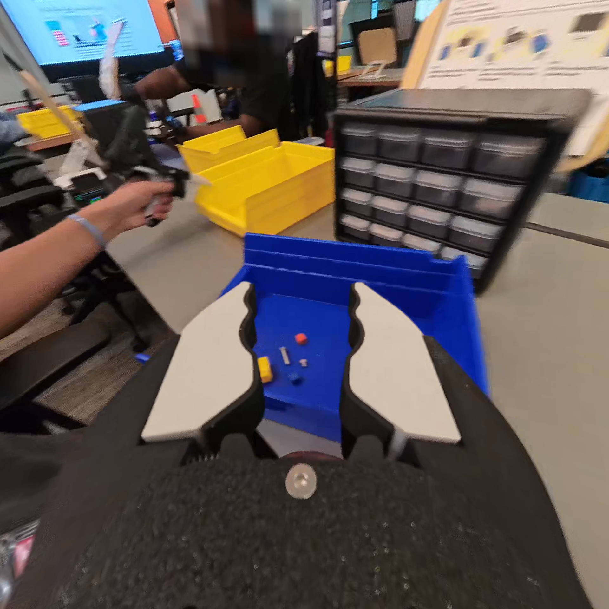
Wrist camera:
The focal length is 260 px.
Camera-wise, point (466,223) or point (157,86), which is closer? Point (466,223).
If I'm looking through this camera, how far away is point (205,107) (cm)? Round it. 295 centimeters.
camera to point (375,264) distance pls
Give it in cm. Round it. 32 centimeters.
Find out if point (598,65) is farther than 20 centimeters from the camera Yes.
